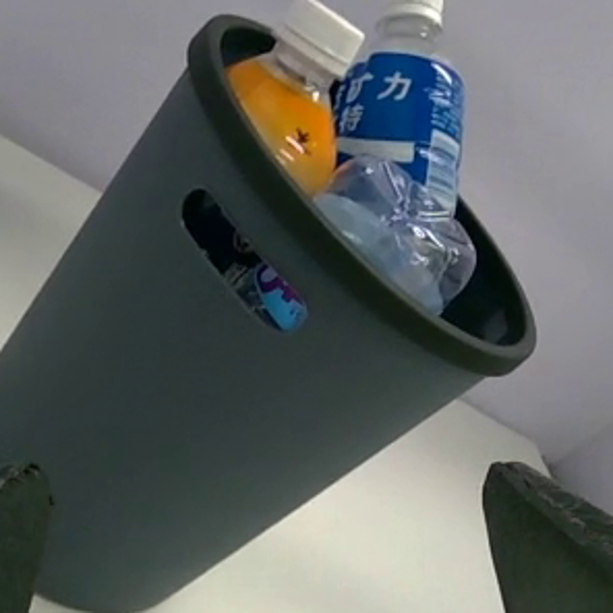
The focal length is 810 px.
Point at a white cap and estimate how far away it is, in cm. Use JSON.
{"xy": [311, 30], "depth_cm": 30.0}
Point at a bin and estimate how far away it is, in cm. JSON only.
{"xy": [181, 423], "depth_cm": 33.1}
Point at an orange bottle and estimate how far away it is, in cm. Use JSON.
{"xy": [282, 88], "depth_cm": 30.1}
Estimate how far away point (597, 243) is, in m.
0.835
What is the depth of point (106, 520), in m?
0.372
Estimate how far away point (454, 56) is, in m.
0.672
